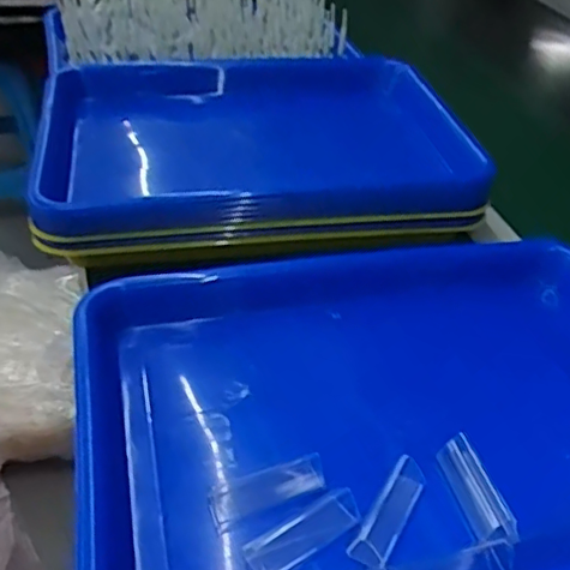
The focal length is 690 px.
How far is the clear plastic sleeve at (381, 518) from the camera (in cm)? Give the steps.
Endpoints: (418, 467), (362, 564)
Real size ≈ 5.3 cm
Apparent size = √((418 − 362)² + (564 − 467)²) = 112 px
Depth = focal length × real size / apparent size = 690 × 5.3 / 112 = 32.7 cm
